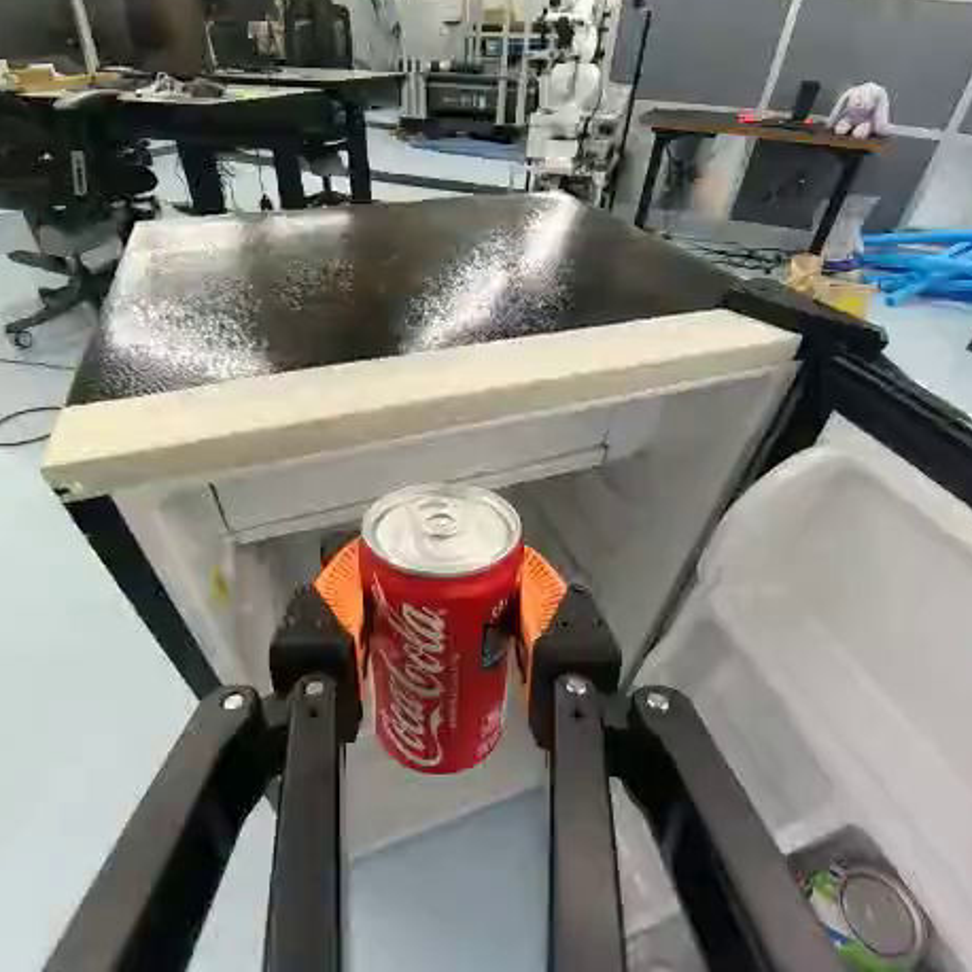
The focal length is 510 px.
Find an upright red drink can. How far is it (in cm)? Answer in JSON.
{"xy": [440, 663], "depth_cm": 18.1}
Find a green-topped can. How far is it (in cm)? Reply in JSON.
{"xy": [873, 913], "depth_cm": 31.1}
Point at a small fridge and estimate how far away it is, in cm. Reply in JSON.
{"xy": [444, 406], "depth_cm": 27.2}
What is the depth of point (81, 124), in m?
1.555
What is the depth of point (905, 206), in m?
2.638
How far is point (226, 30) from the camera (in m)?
2.005
